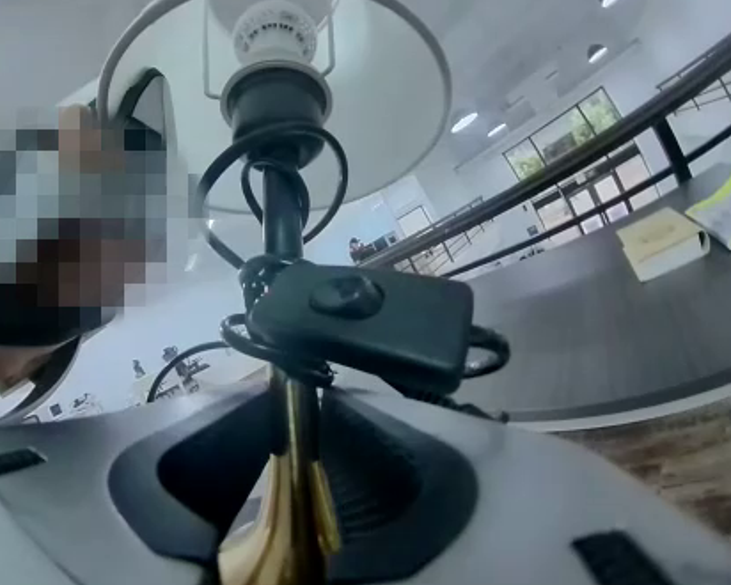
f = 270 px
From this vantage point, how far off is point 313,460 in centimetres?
Approximately 10.6 cm

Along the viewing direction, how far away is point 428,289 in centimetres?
Approximately 10.3 cm

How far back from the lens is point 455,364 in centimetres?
Approximately 8.9 cm

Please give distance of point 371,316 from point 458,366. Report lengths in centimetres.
Approximately 3.3 cm

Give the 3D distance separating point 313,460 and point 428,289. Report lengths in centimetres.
Approximately 8.4 cm

